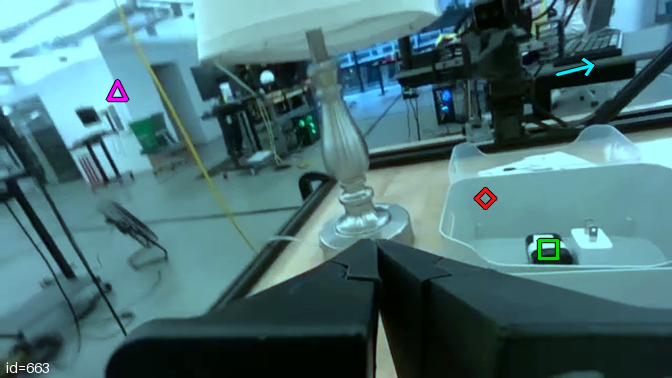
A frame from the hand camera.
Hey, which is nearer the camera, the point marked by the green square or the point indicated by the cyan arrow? The point marked by the green square, by the look of it.
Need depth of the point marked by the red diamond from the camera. 40.6 cm.
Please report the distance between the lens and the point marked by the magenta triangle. 496.4 cm or so.
